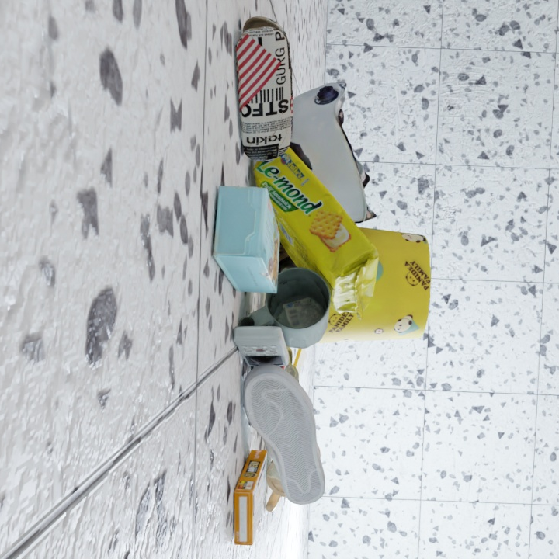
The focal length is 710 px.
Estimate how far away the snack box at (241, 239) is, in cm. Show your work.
Opposite edges: (249, 186), (243, 291)
Physical size ≈ 11.5 cm
Size in the image = √((249 - 243)² + (291 - 186)²) = 105 px
Distance = focal length × physical size / size in the image = 710 × 11.5 / 105 = 77.8 cm
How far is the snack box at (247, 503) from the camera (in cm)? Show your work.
Opposite edges: (254, 449), (239, 544)
Physical size ≈ 13.2 cm
Size in the image = √((254 - 239)² + (544 - 449)²) = 96 px
Distance = focal length × physical size / size in the image = 710 × 13.2 / 96 = 97.6 cm
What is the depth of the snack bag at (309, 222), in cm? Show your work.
Opposite edges: (257, 161), (369, 301)
Physical size ≈ 24.2 cm
Size in the image = √((369 - 257)² + (301 - 161)²) = 179 px
Distance = focal length × physical size / size in the image = 710 × 24.2 / 179 = 96.0 cm
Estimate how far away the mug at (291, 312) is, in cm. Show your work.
Opposite edges: (240, 324), (329, 289)
Physical size ≈ 12.6 cm
Size in the image = √((329 - 240)² + (324 - 289)²) = 96 px
Distance = focal length × physical size / size in the image = 710 × 12.6 / 96 = 93.2 cm
